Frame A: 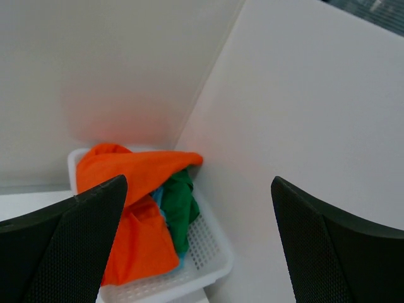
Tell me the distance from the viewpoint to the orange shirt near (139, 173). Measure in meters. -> 0.485
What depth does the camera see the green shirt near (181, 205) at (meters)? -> 0.536
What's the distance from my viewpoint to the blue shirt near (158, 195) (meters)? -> 0.554
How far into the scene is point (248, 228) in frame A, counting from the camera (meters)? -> 0.473
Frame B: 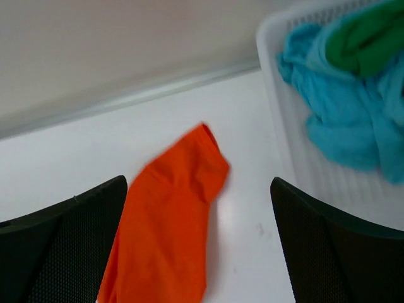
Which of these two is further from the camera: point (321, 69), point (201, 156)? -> point (201, 156)
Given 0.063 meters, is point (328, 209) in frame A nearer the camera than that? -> No.
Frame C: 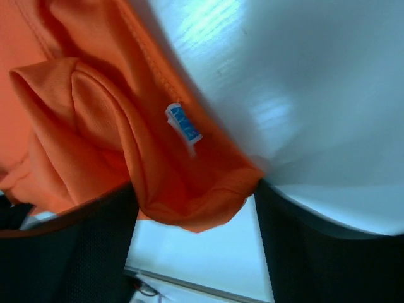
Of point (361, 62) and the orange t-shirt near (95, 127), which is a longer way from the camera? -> orange t-shirt near (95, 127)
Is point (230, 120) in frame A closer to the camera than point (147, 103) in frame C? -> No.
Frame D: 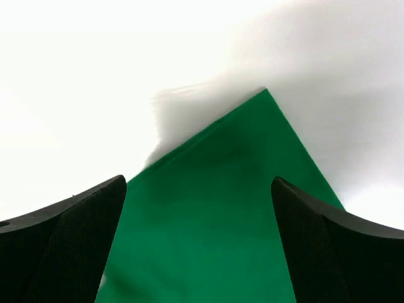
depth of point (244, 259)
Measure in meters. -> 0.184
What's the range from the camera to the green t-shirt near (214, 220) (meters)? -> 0.179
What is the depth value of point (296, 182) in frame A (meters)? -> 0.393
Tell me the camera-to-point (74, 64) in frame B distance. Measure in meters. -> 0.403
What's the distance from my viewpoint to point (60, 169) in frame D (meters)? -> 0.182
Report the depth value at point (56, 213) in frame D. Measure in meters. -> 0.087
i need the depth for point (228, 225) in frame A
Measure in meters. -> 0.517
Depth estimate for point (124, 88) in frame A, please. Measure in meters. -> 0.493
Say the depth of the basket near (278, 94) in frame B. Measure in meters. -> 0.384
